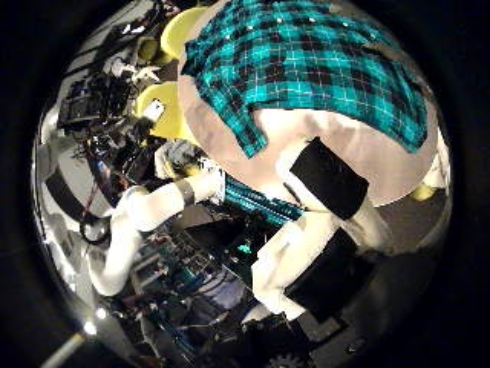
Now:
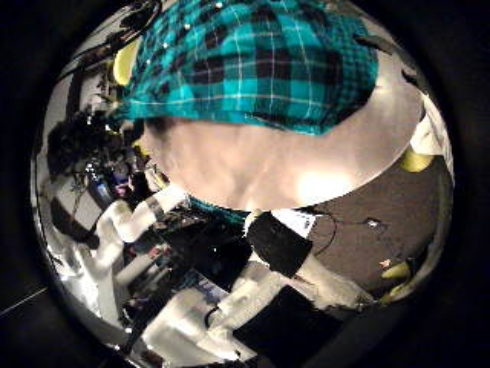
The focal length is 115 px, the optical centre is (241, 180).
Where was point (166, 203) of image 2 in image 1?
[200, 190]
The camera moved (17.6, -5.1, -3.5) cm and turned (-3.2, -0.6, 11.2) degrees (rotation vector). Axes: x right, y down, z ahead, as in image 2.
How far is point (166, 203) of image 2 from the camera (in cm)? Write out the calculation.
Same point in image 1: (200, 190)
Lens distortion: too large to triangulate
Depth by eye ≈ 41.7 cm
